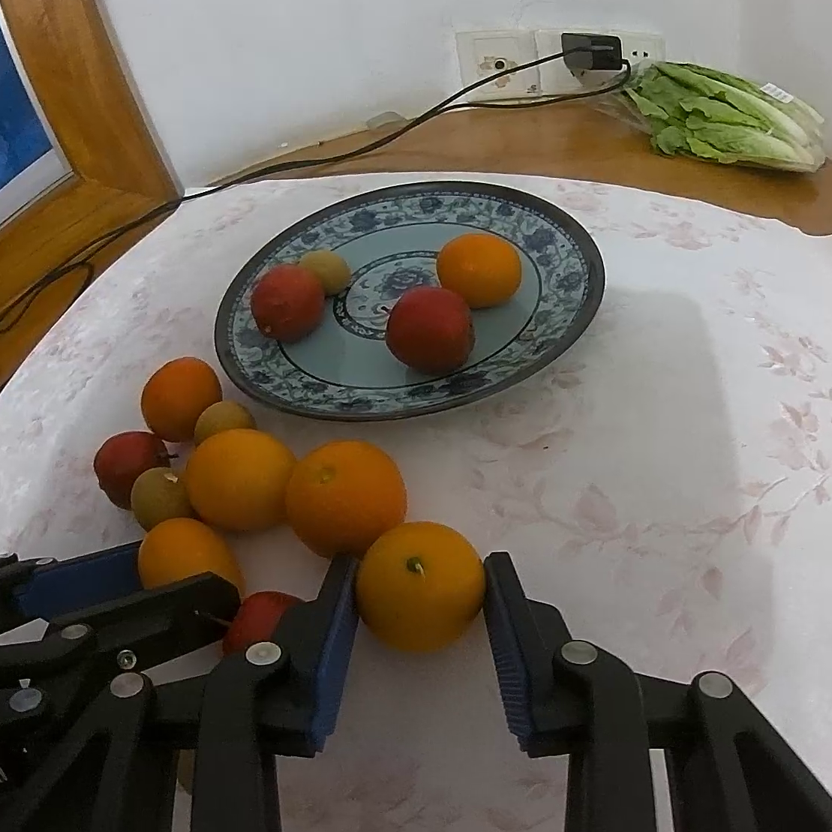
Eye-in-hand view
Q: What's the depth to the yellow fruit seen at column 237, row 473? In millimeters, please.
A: approximately 132 millimeters
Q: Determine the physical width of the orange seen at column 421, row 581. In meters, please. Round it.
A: approximately 0.03 meters
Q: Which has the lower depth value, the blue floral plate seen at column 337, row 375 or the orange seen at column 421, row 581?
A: the orange
